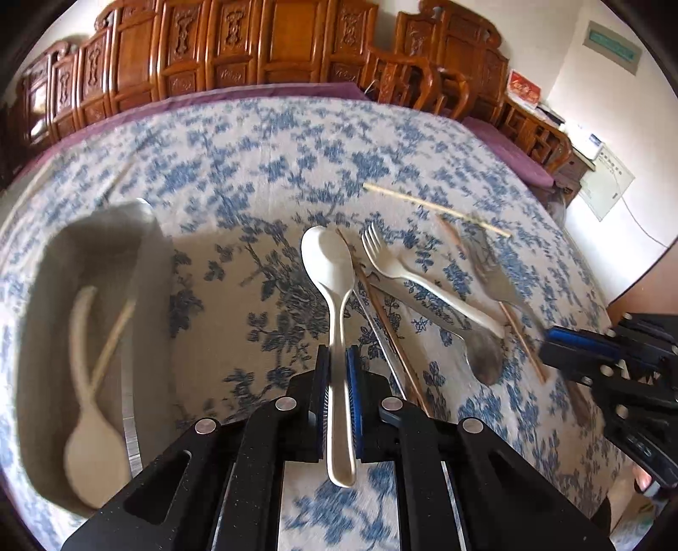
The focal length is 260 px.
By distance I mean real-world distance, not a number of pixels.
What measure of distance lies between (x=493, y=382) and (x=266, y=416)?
0.176m

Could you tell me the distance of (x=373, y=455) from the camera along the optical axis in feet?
0.213

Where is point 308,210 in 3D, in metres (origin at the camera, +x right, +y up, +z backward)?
(-0.028, 0.073, -0.234)

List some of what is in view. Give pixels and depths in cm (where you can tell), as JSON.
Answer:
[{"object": "cream spoon", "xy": [91, 449]}, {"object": "pale chopstick", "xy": [112, 339]}, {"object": "grey tray", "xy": [146, 237], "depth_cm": 12.5}, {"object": "white plastic fork", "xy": [404, 273], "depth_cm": 20.9}, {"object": "metal spoon", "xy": [483, 360], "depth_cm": 17.8}, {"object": "white plastic spoon", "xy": [327, 261], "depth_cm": 13.9}]

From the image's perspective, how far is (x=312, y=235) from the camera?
152mm

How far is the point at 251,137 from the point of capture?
0.301 metres

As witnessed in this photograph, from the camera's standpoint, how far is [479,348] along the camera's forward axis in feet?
0.601

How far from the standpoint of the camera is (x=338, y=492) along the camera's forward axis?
0.386 feet

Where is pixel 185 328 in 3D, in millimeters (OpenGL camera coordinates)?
(-105, -27, -156)

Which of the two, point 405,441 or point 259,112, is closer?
point 405,441

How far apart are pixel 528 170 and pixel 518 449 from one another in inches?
39.94

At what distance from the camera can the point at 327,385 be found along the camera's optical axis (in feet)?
0.317

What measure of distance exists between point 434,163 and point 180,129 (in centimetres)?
40.6

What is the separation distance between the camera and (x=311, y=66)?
78.4cm

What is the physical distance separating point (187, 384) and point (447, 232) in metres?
0.267

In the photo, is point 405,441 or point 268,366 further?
point 268,366

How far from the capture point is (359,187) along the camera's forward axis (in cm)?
26.7

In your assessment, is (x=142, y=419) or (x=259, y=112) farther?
(x=259, y=112)
